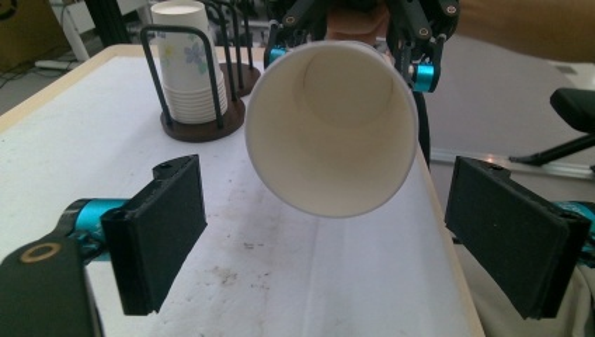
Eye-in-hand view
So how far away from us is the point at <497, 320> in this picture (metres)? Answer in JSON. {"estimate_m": 0.337}
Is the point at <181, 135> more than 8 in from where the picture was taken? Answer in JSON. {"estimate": true}
